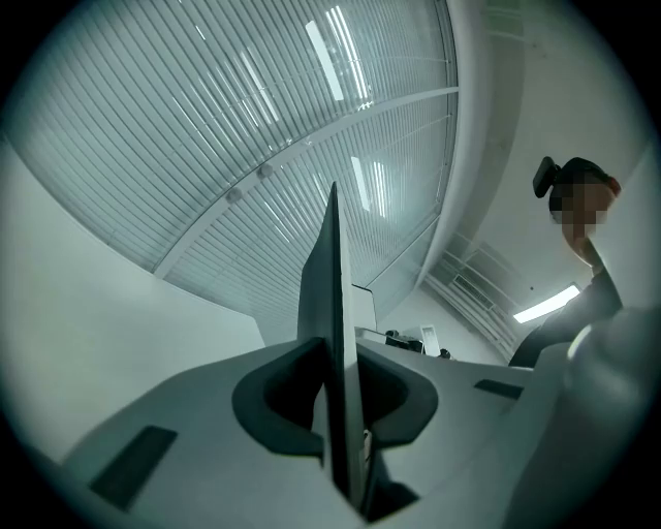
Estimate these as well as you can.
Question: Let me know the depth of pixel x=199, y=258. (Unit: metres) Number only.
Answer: 0.399

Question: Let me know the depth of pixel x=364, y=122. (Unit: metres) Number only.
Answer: 0.448

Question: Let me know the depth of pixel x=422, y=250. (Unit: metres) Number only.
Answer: 2.104

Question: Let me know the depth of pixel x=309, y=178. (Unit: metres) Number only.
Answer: 0.484

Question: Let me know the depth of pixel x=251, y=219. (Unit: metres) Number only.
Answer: 0.446

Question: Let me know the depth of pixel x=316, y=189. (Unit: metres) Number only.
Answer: 0.533

